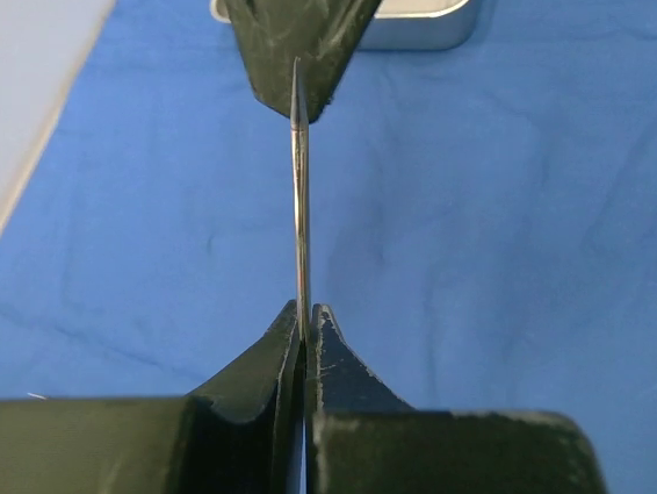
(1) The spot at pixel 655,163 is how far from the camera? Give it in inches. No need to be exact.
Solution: 11
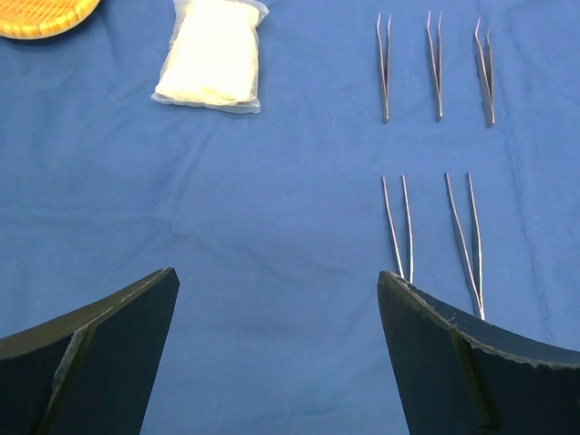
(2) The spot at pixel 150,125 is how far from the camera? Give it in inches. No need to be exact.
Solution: 12
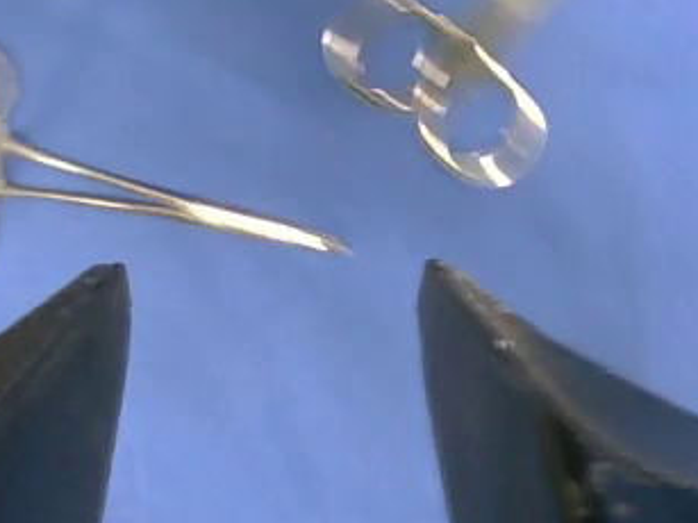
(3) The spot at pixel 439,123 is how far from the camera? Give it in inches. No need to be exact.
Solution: 9
